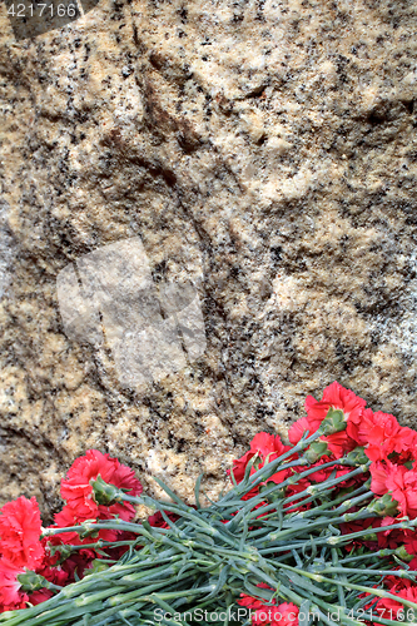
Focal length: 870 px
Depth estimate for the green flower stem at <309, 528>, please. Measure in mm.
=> 686 millimetres
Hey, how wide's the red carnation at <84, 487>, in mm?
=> 66 millimetres
